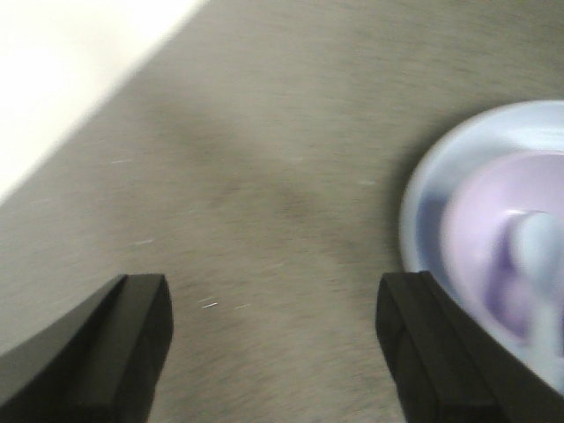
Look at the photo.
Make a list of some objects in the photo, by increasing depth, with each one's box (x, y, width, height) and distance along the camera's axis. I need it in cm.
- light blue spoon: [509, 212, 55, 178], 33.2 cm
- purple bowl: [441, 151, 123, 193], 33.9 cm
- light blue plate: [400, 100, 164, 258], 35.5 cm

